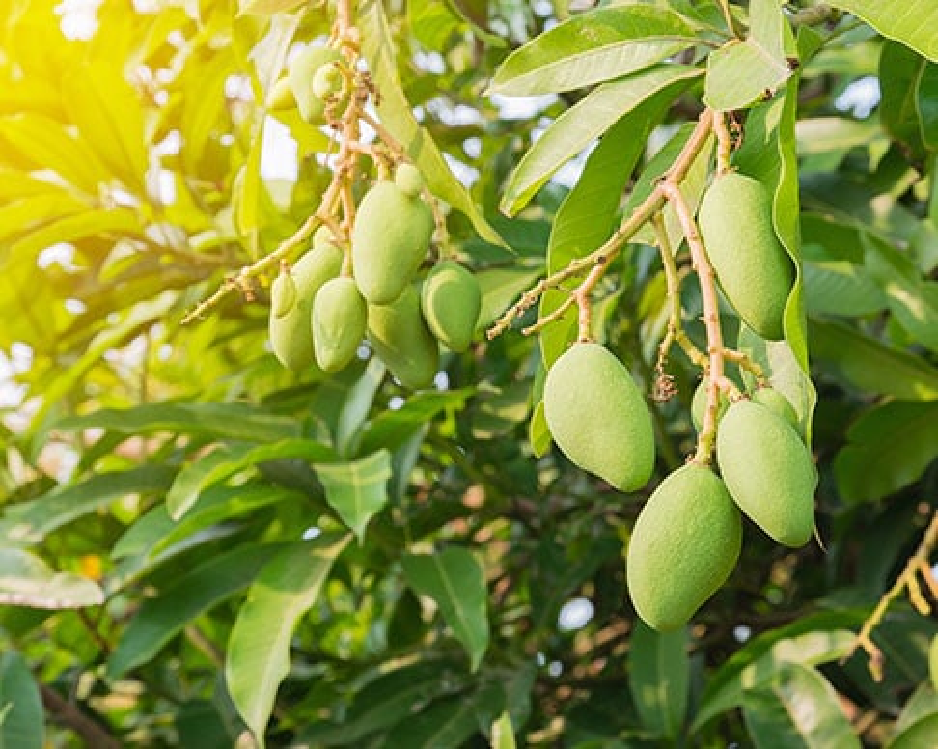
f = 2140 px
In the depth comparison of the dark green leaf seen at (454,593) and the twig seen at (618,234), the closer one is the twig.
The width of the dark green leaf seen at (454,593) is 47 millimetres.
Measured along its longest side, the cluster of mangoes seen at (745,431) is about 250 millimetres.
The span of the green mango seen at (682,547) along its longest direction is 90 millimetres.
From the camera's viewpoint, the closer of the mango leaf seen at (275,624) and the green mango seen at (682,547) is the green mango.
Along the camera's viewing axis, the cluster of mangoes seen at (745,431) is 1141 millimetres out.
